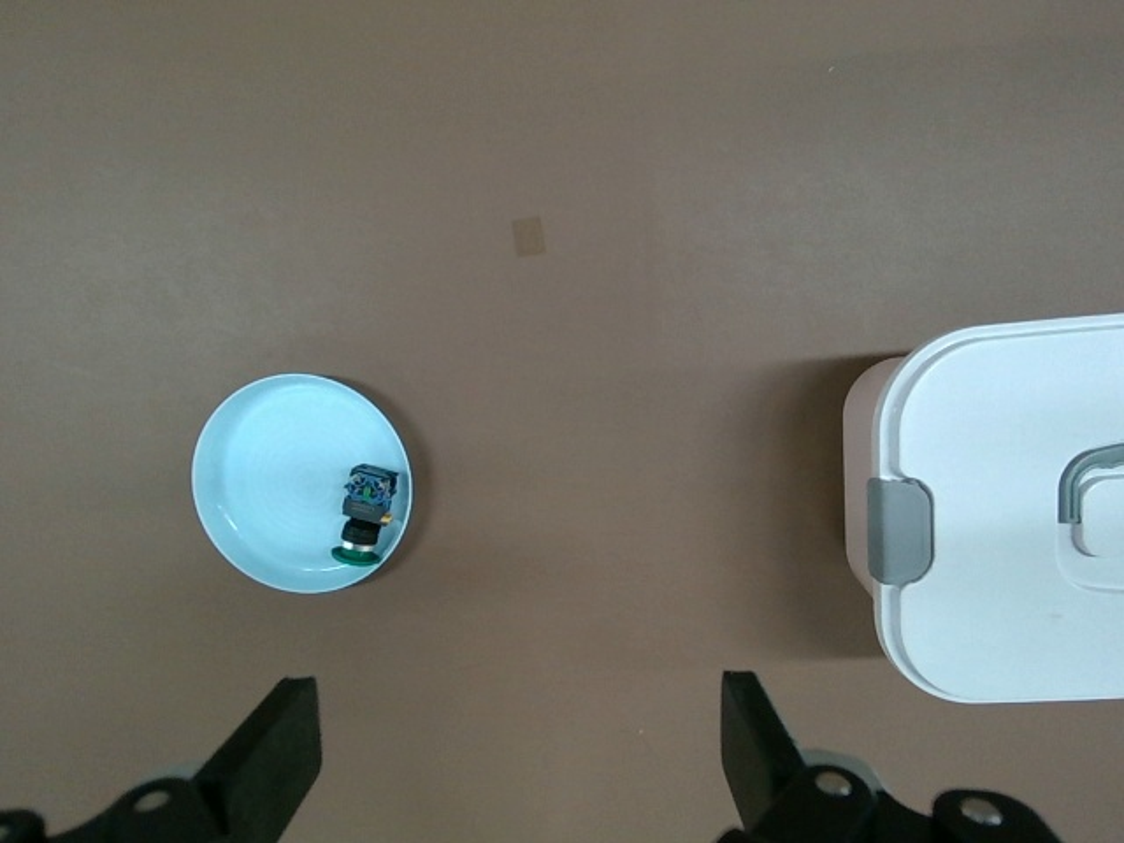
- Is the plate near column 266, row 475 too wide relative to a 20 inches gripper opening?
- no
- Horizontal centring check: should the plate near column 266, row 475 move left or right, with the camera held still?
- right
